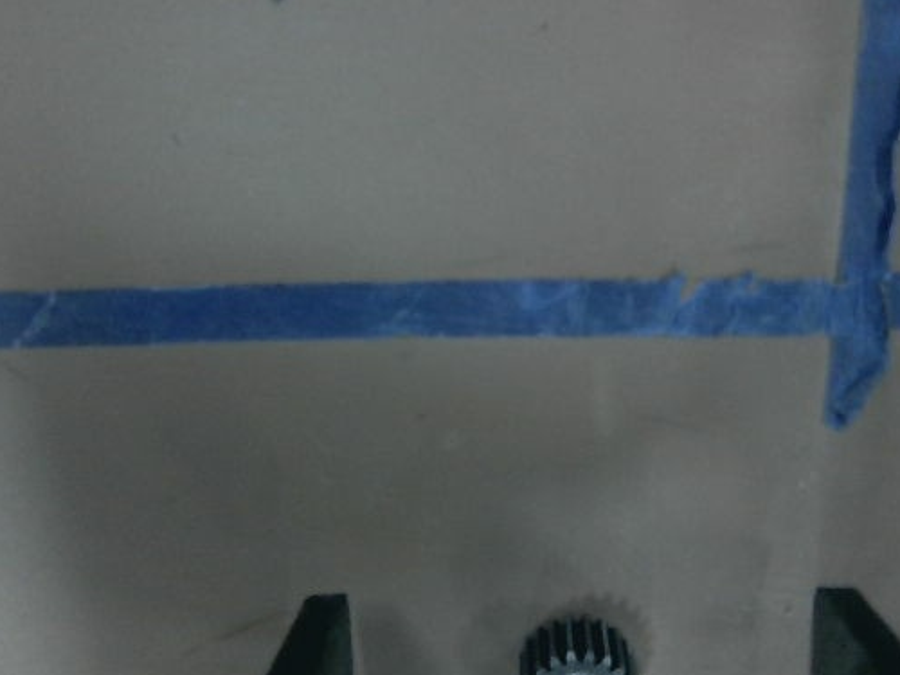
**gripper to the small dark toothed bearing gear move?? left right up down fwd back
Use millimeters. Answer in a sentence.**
It needs 1mm to the left, 7mm down and 9mm back.

